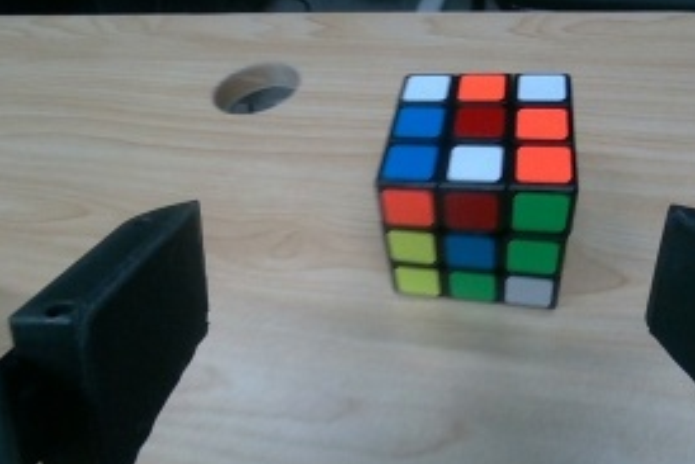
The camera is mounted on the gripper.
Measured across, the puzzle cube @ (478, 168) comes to 53 millimetres.
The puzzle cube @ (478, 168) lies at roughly 155 millimetres from the camera.
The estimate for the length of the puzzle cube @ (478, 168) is 75 millimetres.
